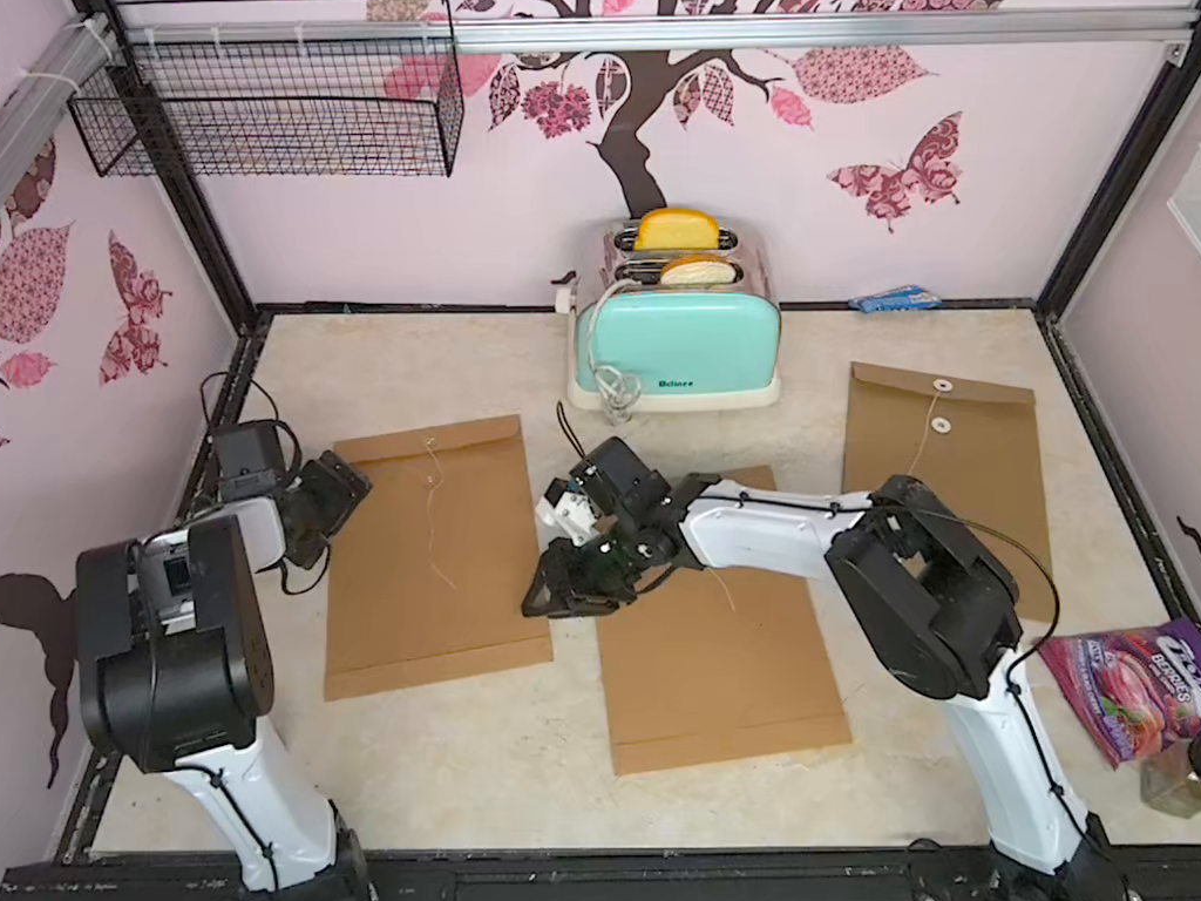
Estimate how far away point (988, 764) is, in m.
0.608
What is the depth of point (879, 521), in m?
0.606
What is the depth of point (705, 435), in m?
1.091
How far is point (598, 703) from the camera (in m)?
0.882
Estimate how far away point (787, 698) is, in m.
0.878
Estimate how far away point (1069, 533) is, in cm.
100.0
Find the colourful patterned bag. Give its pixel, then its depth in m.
(1145, 690), 0.848 m
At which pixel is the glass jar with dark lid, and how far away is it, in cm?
(1188, 778), 75.0 cm
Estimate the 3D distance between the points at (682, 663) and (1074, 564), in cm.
47.2
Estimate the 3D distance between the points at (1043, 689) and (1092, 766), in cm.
8.0
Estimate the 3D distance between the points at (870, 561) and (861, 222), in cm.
73.1
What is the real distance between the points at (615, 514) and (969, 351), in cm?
65.9
